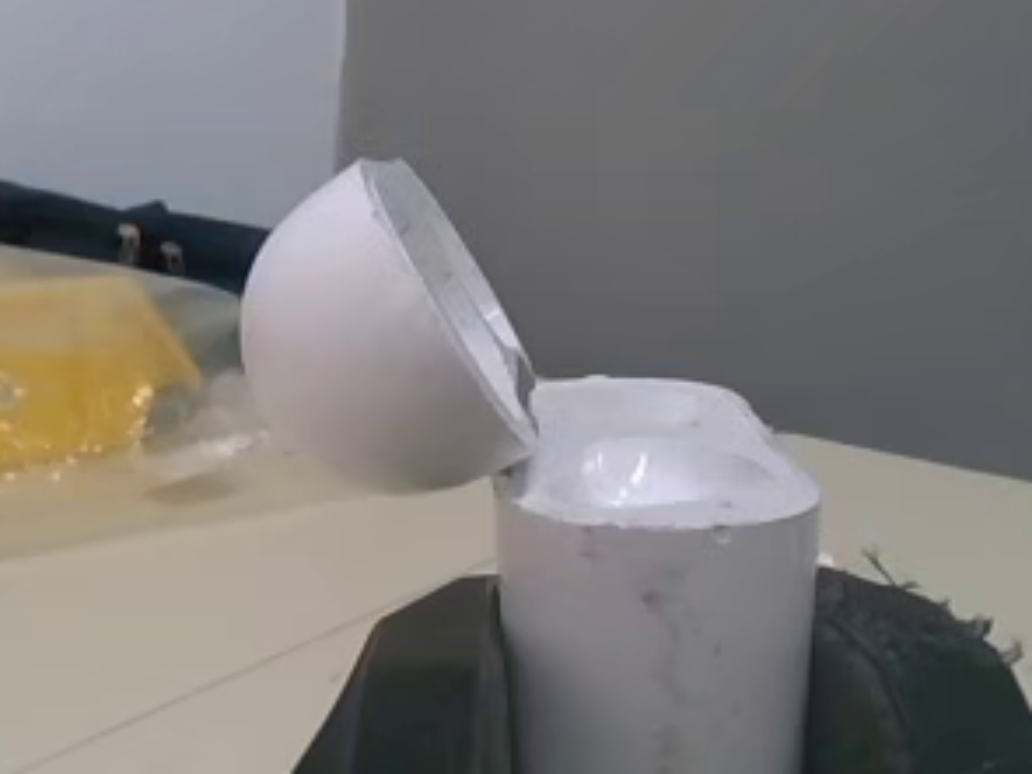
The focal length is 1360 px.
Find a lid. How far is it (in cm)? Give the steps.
Location: (383, 358)
Edges: (301, 209), (450, 486)
Apparent size = sqrt((450 - 301)^2 + (486 - 209)^2) = 315 px
Physical size: about 2.0 cm
Depth = focal length * physical size / apparent size = 1360 * 2.0 / 315 = 8.6 cm
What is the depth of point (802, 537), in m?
0.082
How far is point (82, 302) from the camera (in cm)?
52.1
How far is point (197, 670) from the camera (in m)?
0.389
